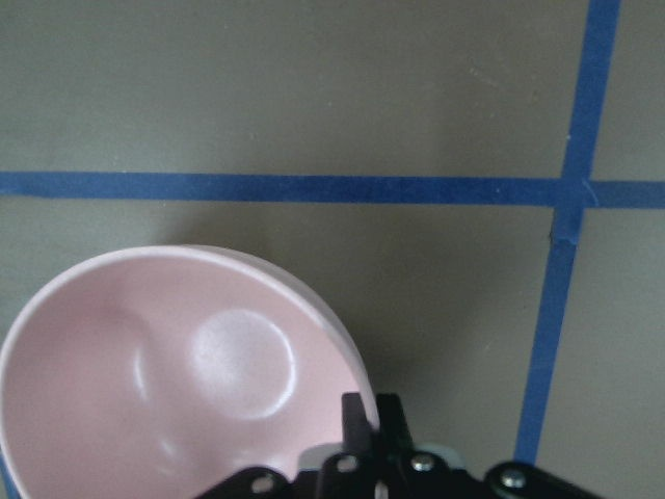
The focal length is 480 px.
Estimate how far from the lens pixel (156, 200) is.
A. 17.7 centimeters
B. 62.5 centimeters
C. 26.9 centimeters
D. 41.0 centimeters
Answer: A. 17.7 centimeters
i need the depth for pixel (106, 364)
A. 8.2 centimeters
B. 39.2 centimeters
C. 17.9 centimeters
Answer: C. 17.9 centimeters
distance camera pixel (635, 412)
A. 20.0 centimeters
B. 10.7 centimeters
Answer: A. 20.0 centimeters
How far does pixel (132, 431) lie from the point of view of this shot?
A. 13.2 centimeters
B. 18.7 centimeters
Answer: B. 18.7 centimeters
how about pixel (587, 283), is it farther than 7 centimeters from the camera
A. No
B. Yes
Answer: B. Yes
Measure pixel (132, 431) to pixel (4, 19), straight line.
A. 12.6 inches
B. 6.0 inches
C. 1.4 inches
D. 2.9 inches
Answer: B. 6.0 inches
